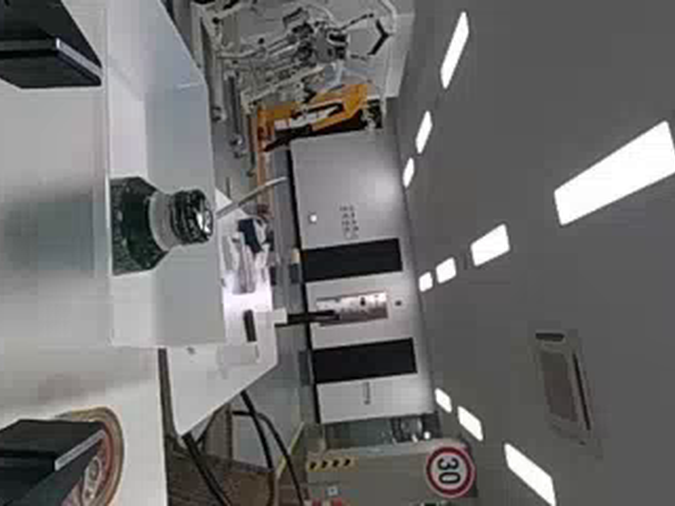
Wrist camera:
measured depth of point [389, 249]: 8.50 meters.
point [376, 258] → point [58, 192] length: 8.18 meters.
measured depth of point [315, 188]: 8.43 meters.
depth order point [376, 258] vs point [58, 192] - farther: Point [376, 258].
